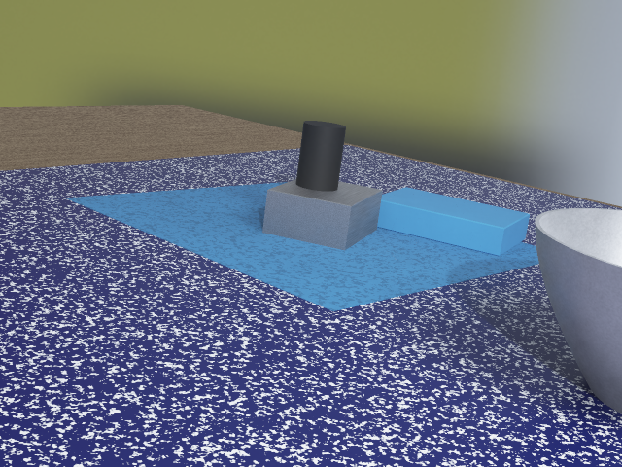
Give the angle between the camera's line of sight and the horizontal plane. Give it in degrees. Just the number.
14

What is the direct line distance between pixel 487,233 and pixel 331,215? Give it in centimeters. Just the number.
11.6

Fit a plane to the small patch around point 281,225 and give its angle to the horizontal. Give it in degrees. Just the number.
90

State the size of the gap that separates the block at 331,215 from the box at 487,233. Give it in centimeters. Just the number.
0.7

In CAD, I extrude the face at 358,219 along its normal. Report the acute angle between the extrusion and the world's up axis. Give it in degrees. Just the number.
90

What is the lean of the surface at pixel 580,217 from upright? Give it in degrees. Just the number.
12

